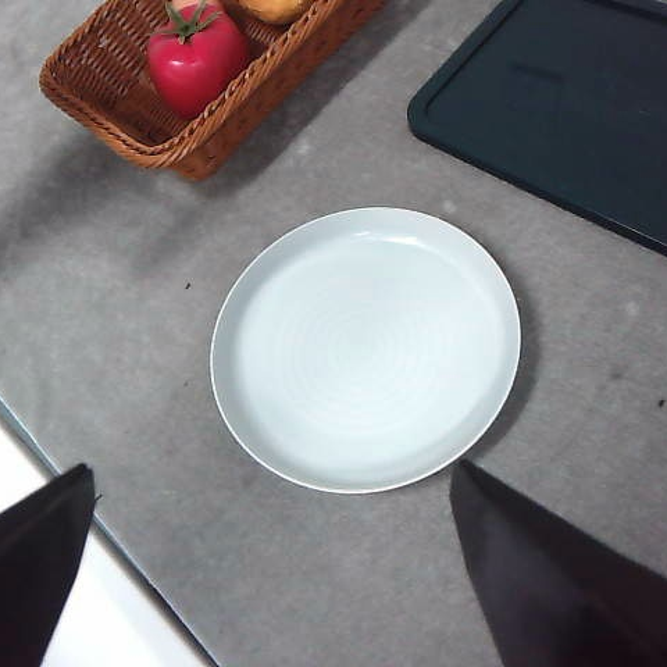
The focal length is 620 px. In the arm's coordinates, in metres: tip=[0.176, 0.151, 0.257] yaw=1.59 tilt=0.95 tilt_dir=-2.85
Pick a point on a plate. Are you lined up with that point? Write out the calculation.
Plate: pixel (364, 349)
Spot straight below the gripper: (434, 617)
Error right in the image ≈ -0.022 m
Error up in the image ≈ 0.148 m
Image right, in the arm's axes = (cos(yaw), sin(yaw)) = (cos(1.59), sin(1.59)) = (-0.019, 1.000)
Image up, in the arm's axes = (-sin(yaw), cos(yaw)) = (-1.000, -0.019)
Move = error right × image right + error up × image up = -0.022 × (-0.019, 1.000) + 0.148 × (-1.000, -0.019) = (-0.148, -0.025) m
Goal = tip + move = (0.176, 0.151) + (-0.148, -0.025) = (0.028, 0.126) m
Distance to move = √((-0.148)² + (-0.025)²) = 0.150 m
Lined up (within 0.02 m)? 0.150 ≥ 0.02, so no
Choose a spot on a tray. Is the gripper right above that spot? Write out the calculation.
Tray: pixel (581, 113)
Spot straight below the gripper: (434, 617)
Error right in the image ≈ 0.130 m
Error up in the image ≈ 0.291 m
Image right, in the arm's axes = (cos(yaw), sin(yaw)) = (cos(1.59), sin(1.59)) = (-0.019, 1.000)
Image up, in the arm's axes = (-sin(yaw), cos(yaw)) = (-1.000, -0.019)
Move = error right × image right + error up × image up = 0.130 × (-0.019, 1.000) + 0.291 × (-1.000, -0.019) = (-0.293, 0.124) m
Goal = tip + move = (0.176, 0.151) + (-0.293, 0.124) = (-0.117, 0.275) m
Distance to move = √((-0.293)² + 0.124²) = 0.318 m
Lined up (within 0.02 m)? 0.318 ≥ 0.02, so no
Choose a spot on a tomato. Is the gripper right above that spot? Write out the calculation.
Tomato: pixel (193, 59)
Spot straight below the gripper: (434, 617)
Error right in the image ≈ -0.119 m
Error up in the image ≈ 0.368 m
Image right, in the arm's axes = (cos(yaw), sin(yaw)) = (cos(1.59), sin(1.59)) = (-0.019, 1.000)
Image up, in the arm's axes = (-sin(yaw), cos(yaw)) = (-1.000, -0.019)
Move = error right × image right + error up × image up = -0.119 × (-0.019, 1.000) + 0.368 × (-1.000, -0.019) = (-0.366, -0.126) m
Goal = tip + move = (0.176, 0.151) + (-0.366, -0.126) = (-0.190, 0.025) m
Distance to move = √((-0.366)² + (-0.126)²) = 0.387 m
Lined up (within 0.02 m)? 0.387 ≥ 0.02, so no
